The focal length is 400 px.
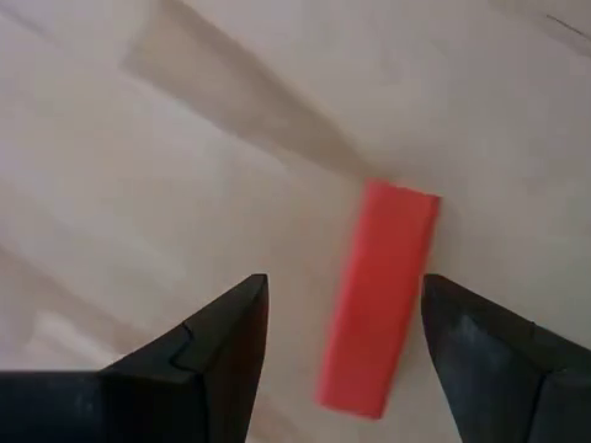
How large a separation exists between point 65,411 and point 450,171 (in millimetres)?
127

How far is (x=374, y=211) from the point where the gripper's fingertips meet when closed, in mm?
29

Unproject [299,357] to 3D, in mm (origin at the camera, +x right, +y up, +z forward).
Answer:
(2, -49, 144)

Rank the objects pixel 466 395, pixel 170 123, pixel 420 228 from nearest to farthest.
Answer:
pixel 466 395 < pixel 420 228 < pixel 170 123

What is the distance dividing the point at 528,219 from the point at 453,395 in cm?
7.5

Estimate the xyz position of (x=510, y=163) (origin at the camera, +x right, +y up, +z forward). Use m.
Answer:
(0.072, 0.020, 0.130)

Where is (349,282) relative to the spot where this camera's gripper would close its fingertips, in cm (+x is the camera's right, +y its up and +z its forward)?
(0.2, 0.1, 1.7)

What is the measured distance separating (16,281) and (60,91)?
0.074 metres

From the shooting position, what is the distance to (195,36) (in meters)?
0.142

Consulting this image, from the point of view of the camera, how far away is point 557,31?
125 millimetres

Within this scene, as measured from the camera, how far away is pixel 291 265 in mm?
142

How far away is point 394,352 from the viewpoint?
0.409ft

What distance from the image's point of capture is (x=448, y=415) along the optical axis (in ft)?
0.456

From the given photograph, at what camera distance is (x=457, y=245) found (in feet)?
0.441

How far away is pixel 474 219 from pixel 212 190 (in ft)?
0.302

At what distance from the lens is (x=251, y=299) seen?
86 millimetres

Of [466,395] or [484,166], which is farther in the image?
[484,166]

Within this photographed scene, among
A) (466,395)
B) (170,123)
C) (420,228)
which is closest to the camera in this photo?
(466,395)

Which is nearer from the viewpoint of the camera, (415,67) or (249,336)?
(249,336)

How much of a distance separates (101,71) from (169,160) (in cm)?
4.1

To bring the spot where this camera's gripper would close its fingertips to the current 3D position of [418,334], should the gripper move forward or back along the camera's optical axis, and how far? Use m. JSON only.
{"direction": "forward", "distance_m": 0.030}

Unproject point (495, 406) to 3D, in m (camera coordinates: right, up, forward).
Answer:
(0.036, -0.033, 0.070)

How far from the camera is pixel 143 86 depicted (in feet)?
0.477

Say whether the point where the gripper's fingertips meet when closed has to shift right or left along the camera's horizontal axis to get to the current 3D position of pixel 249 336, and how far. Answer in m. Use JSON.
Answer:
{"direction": "left", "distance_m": 0.024}

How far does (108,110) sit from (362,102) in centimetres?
9.1

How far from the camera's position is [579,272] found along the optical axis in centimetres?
13.0
